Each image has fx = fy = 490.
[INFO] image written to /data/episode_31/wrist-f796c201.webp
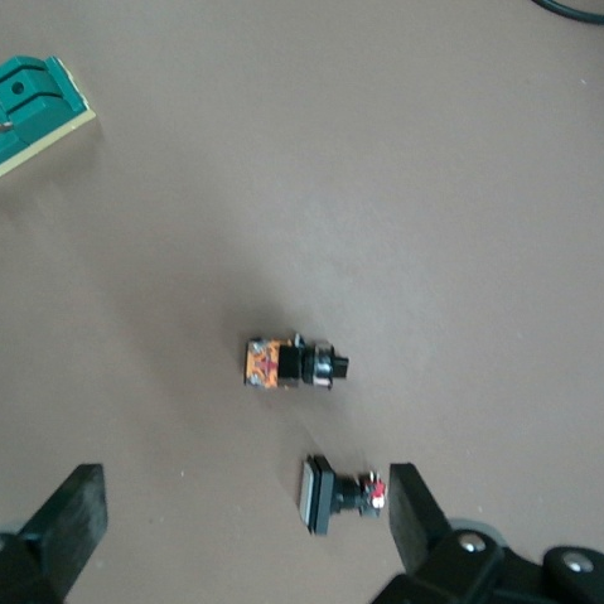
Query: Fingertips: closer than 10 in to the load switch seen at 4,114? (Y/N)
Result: N.
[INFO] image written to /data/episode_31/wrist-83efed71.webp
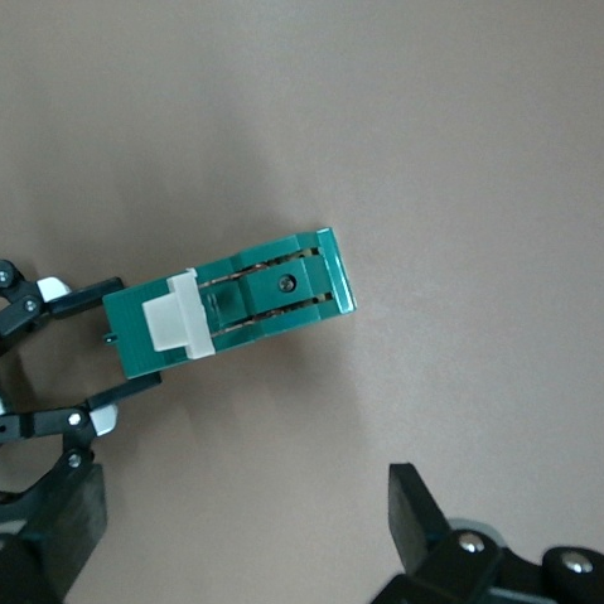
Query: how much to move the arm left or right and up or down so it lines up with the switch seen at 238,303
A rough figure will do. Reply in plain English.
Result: Pointing the fingers straight at the switch seen at 238,303 calls for a shift of 0 in to the left and 2 in up.
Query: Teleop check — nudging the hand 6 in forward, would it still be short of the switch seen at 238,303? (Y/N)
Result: N.
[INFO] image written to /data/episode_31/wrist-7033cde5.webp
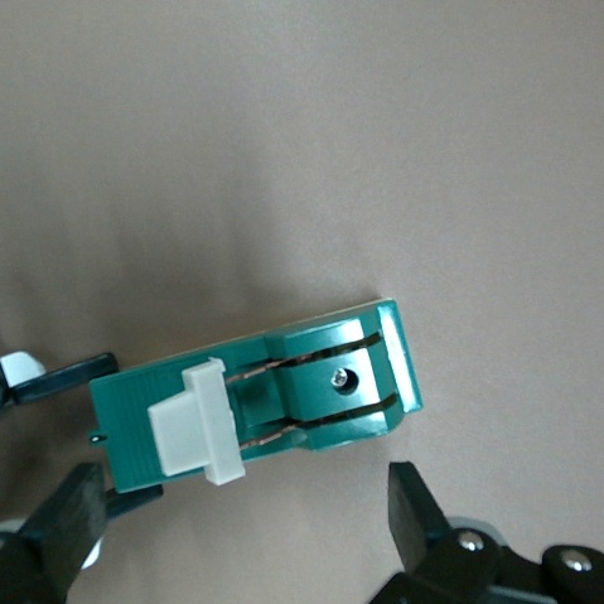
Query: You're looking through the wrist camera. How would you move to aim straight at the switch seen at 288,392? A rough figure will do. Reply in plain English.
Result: Centering the claw on the switch seen at 288,392 means moving it 1 in to the right and 1 in up.
